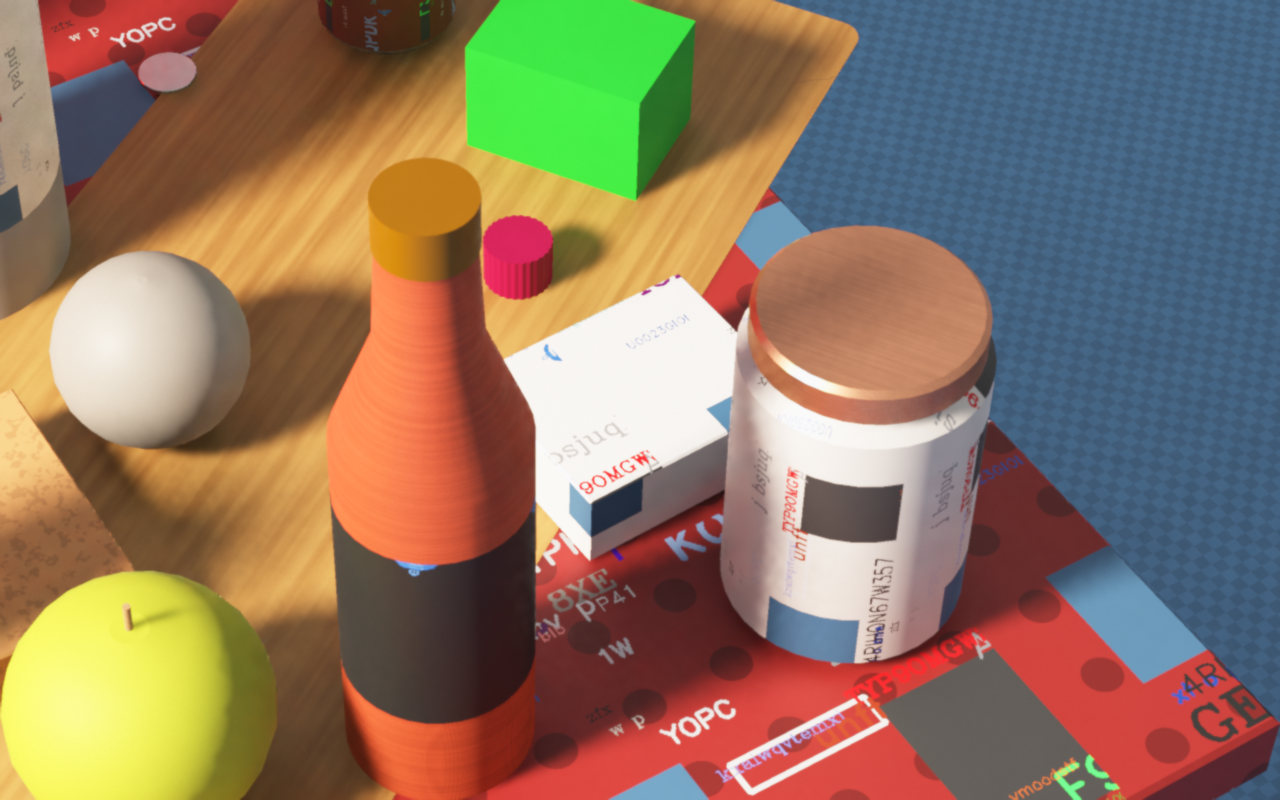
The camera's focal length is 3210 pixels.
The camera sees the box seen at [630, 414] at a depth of 42 inches.
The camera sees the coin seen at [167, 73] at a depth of 48 inches.
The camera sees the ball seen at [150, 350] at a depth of 41 inches.
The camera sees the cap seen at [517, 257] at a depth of 45 inches.
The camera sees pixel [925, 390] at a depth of 37 inches.
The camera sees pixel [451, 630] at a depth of 37 inches.
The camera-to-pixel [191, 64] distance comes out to 48 inches.
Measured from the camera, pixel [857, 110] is 92 inches away.
